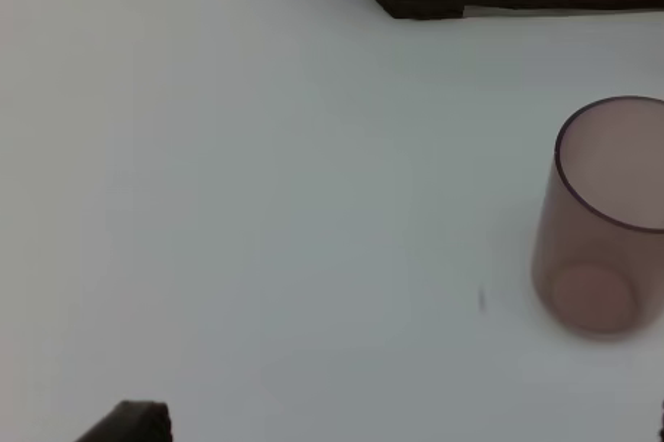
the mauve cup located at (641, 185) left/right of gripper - Right.
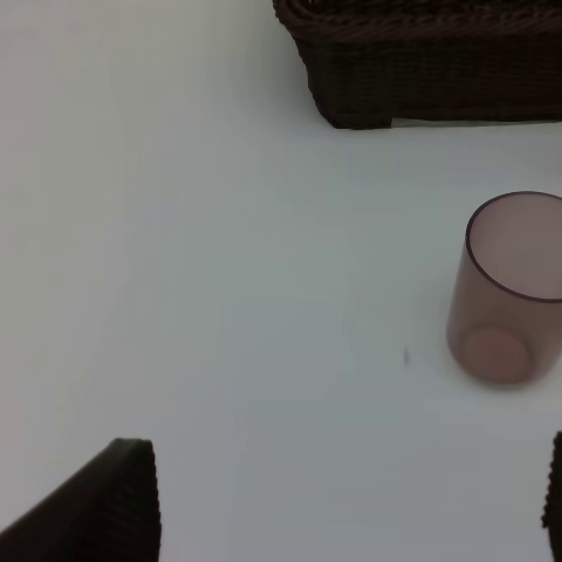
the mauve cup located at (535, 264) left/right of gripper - Right.
